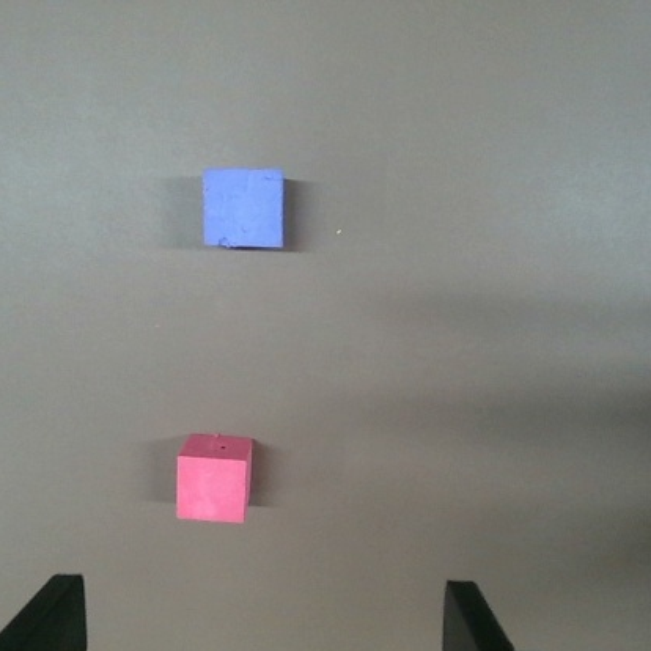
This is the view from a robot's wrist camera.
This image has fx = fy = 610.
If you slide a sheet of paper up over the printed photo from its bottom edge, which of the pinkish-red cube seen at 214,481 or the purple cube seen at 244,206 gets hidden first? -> the pinkish-red cube
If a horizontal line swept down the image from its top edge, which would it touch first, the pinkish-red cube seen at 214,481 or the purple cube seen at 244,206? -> the purple cube
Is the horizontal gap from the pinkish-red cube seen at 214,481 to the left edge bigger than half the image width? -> no
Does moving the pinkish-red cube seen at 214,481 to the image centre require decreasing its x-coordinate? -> no
